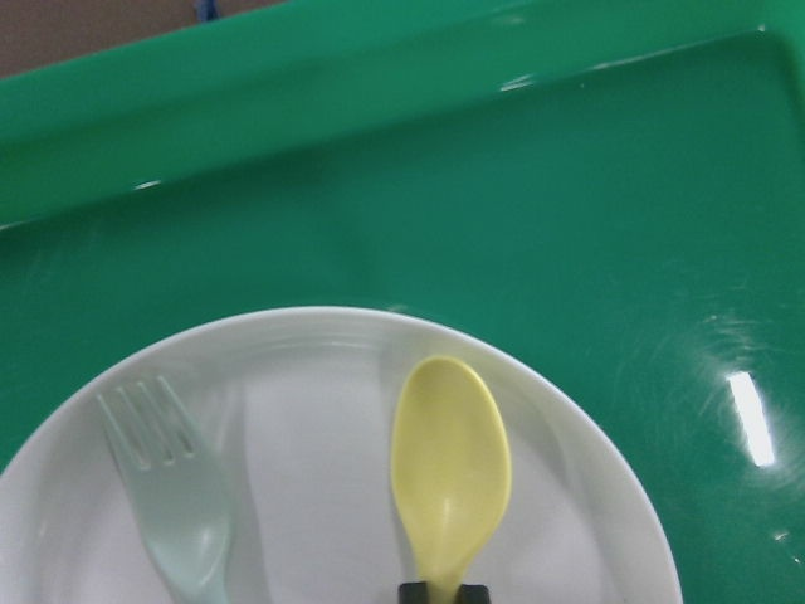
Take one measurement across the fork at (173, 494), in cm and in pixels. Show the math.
Physical span ~ 2.4 cm
Edge pixels: (134, 508), (223, 478)
Span in pixels = sqrt((223 - 134)**2 + (508 - 478)**2) = 94 px
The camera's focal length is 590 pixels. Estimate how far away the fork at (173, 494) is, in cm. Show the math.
Depth = focal length * physical span / span in pixels = 590 * 2.4 / 94 = 15.1 cm
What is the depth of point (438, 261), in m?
0.17
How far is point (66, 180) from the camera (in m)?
0.15
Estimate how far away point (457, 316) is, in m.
0.17
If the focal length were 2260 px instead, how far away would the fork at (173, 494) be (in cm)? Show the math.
Depth = focal length * physical span / span in pixels = 2260 * 2.4 / 94 = 57.7 cm
